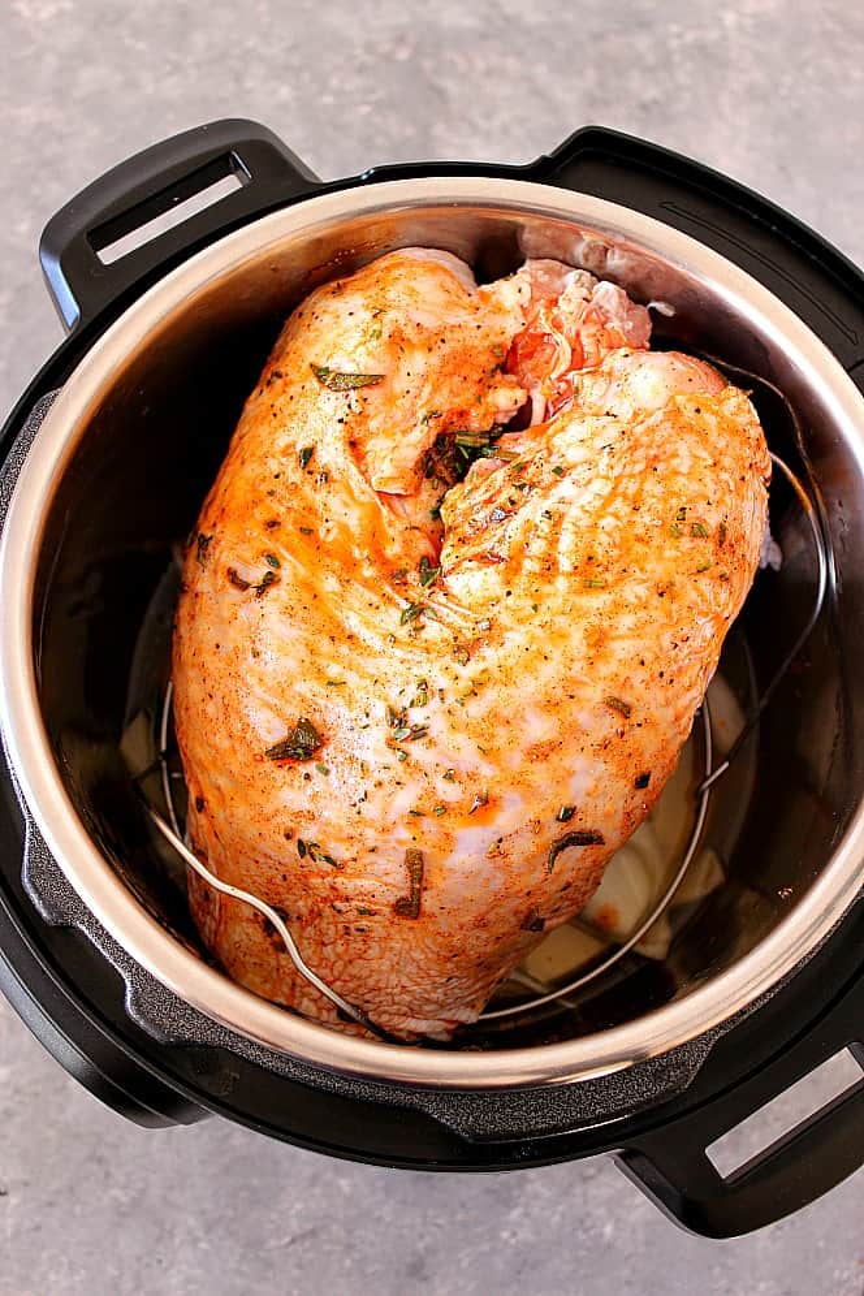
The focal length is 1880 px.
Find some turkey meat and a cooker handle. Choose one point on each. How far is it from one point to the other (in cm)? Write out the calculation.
Turkey meat: pixel (453, 626), depth ≈ 50.3 cm
Cooker handle: pixel (159, 197), depth ≈ 54.5 cm
Difference across the image ≈ 15.1 cm
Depth difference = 54.5 − 50.3 = 4.2 cm
Straight-line distance = √(difference across the image² + depth difference²) = √(15.1² + 4.2²) = 15.7 cm
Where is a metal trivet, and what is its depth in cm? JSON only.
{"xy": [669, 891], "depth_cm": 59.8}
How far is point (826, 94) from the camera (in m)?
0.73
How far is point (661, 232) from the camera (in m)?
0.54
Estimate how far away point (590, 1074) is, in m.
0.48
